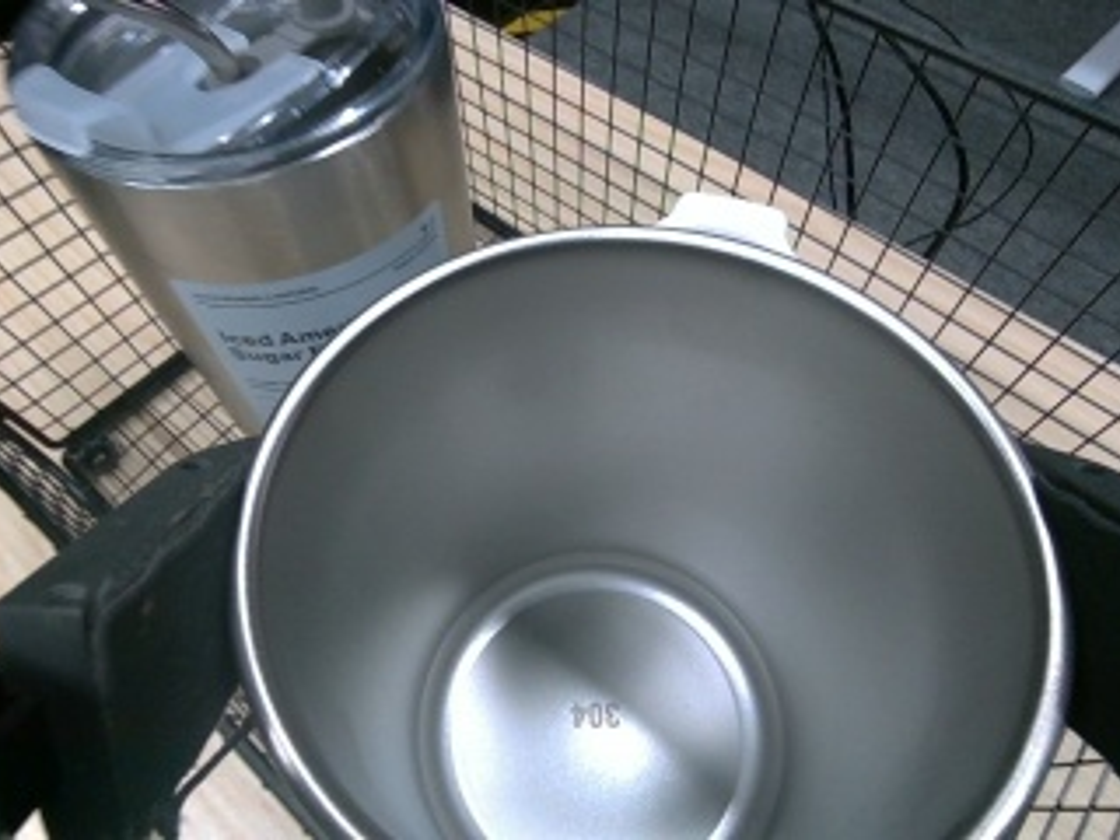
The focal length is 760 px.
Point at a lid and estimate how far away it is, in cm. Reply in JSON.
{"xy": [159, 113], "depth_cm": 13.8}
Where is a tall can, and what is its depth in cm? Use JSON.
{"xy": [243, 127], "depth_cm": 13.8}
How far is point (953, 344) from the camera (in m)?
0.331
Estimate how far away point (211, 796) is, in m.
0.245
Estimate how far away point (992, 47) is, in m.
1.402
